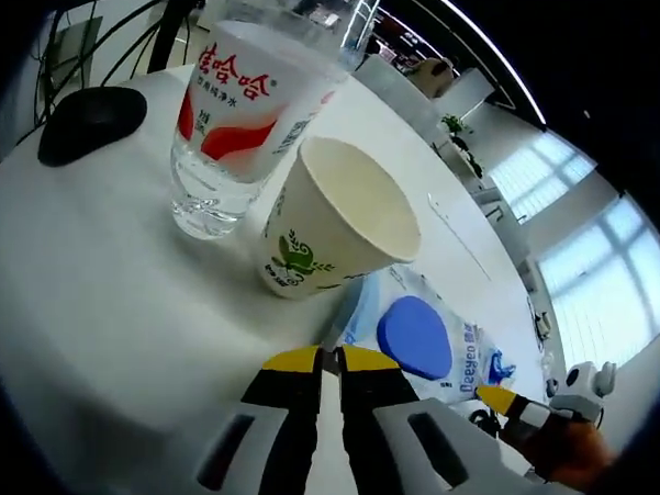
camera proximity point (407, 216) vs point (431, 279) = point (407, 216)
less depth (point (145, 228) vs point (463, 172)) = point (145, 228)
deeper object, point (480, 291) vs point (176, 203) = point (480, 291)
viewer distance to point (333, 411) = 12 centimetres
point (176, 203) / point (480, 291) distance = 49 centimetres
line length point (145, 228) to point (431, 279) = 30 centimetres
